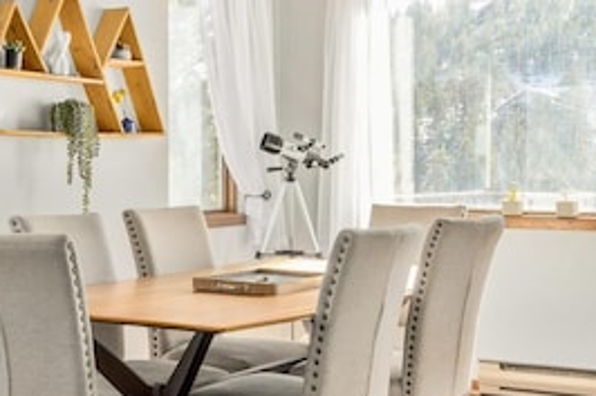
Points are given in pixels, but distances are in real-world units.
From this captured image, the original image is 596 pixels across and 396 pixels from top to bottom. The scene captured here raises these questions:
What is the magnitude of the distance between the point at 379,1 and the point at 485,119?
2.80 ft

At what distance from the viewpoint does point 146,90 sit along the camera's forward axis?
5.50 metres

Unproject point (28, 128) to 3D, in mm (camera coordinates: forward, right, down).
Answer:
(4897, -1110, -286)

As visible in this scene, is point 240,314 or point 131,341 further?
point 131,341

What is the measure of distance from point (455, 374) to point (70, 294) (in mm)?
1718

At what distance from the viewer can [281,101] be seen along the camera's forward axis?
22.3 feet

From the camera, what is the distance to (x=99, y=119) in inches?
209

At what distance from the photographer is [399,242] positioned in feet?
11.5

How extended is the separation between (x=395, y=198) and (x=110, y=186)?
179 cm

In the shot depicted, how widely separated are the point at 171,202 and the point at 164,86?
580 millimetres

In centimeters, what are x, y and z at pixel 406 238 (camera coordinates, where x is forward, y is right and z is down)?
(352, 32, 12)

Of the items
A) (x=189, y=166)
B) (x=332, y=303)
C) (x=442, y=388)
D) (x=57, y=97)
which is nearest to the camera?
(x=332, y=303)

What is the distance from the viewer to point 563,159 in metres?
6.14

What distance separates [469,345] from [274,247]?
245cm

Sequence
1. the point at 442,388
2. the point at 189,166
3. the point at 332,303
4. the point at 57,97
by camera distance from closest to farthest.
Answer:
the point at 332,303
the point at 442,388
the point at 57,97
the point at 189,166

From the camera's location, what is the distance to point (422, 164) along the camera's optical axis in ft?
21.4

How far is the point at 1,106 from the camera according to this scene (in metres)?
4.75

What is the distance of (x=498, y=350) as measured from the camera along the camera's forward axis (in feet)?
20.2

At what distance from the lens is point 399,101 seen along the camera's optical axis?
655 centimetres

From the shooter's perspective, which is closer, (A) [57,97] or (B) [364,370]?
(B) [364,370]

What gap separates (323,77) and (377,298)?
10.7 ft

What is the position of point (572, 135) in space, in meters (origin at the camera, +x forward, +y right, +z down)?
(6.11, 1.37, -0.31)

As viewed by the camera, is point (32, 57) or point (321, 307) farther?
point (32, 57)
